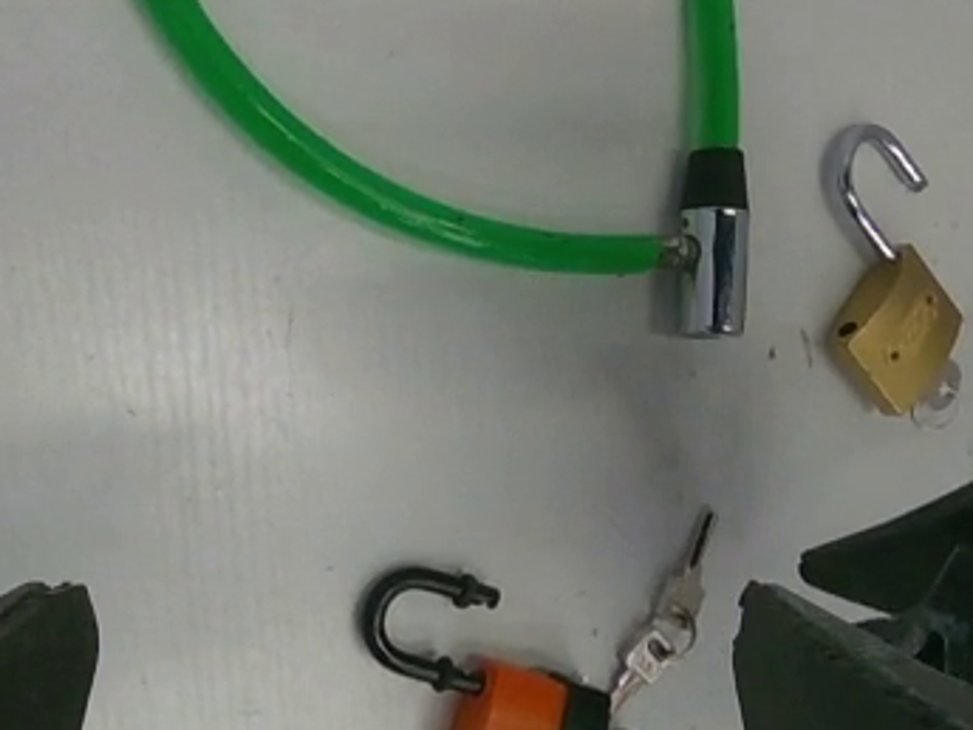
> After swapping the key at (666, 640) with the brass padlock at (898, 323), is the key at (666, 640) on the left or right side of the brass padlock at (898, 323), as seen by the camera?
Right.
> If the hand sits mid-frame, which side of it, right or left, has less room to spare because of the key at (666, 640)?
Right.
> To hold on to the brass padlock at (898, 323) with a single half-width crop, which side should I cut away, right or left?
Left.
